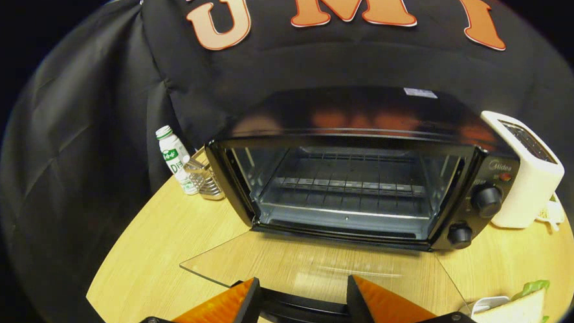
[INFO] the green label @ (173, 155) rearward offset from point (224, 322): 316 millimeters
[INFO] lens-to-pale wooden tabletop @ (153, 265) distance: 302 millimeters
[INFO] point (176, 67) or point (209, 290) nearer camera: point (209, 290)
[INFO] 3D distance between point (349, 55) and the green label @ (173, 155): 526 millimeters
